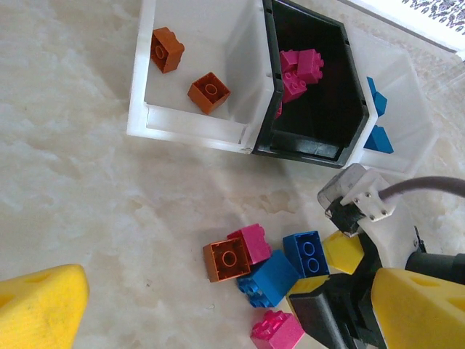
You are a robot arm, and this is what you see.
Q: Suppose the orange-brown brick at (167, 50) is moved to where the pink lego at (280, 331) now sits. Which way does it go in the image, left or right?
A: right
Q: If the pink lego at (280, 331) tows the orange-brown brick at (167, 50) behind it, which way is the pair heading in the image, left or right?
A: right
Q: If the camera's near clipping plane were pushed steadily outward, which of the pink brick at (310, 62) or the pink lego at (280, 331) would get clipped first?
A: the pink lego
Q: Would a depth camera at this viewpoint give the pink brick at (310, 62) a lesser depth reading than the pink lego at (280, 331)?
A: no
